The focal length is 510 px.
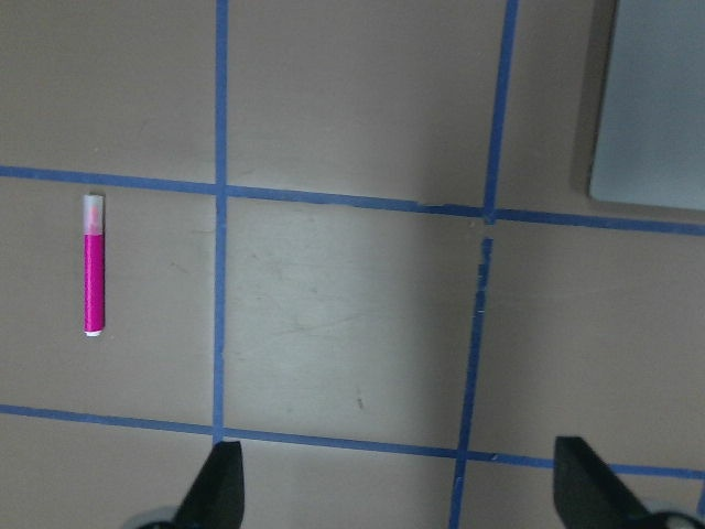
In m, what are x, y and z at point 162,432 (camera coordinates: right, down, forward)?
(-0.194, 0.167, 0.513)

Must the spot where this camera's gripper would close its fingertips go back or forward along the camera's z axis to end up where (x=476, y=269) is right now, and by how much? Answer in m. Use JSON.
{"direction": "forward", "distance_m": 0.305}

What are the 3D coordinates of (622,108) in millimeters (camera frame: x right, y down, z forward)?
(224, -132, 427)

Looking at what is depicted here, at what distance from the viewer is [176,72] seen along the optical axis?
1.455 ft

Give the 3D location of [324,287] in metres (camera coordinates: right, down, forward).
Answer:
(-0.029, 0.019, 0.476)

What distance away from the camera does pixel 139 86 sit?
1.467 feet

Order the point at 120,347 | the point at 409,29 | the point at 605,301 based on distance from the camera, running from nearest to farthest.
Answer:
the point at 409,29, the point at 605,301, the point at 120,347

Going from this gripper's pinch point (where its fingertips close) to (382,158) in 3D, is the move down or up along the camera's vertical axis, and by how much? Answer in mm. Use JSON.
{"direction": "up", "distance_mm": 153}

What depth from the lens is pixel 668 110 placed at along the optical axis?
16.70 inches

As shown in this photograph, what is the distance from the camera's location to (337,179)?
0.46 m

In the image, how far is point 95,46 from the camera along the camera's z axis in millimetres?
442

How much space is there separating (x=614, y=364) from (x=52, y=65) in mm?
575

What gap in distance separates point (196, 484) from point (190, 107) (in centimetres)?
39.5

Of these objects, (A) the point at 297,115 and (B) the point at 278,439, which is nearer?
(A) the point at 297,115

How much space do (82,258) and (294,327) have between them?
0.689 feet

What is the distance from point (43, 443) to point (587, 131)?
60.4 centimetres

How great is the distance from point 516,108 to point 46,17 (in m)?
0.41

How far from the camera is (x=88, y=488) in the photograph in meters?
0.53

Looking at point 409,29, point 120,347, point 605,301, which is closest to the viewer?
point 409,29

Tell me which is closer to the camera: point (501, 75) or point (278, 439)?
point (501, 75)

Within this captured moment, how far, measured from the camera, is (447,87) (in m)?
0.44

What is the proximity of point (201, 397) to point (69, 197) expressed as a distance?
0.22m

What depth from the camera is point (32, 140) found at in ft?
1.51

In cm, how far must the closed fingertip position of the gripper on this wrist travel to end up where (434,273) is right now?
31.8

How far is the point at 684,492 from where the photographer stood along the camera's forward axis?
50.0 centimetres

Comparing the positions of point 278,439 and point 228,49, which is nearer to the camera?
point 228,49

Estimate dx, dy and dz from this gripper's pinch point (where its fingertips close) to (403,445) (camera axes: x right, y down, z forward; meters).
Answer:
(0.035, 0.119, 0.344)
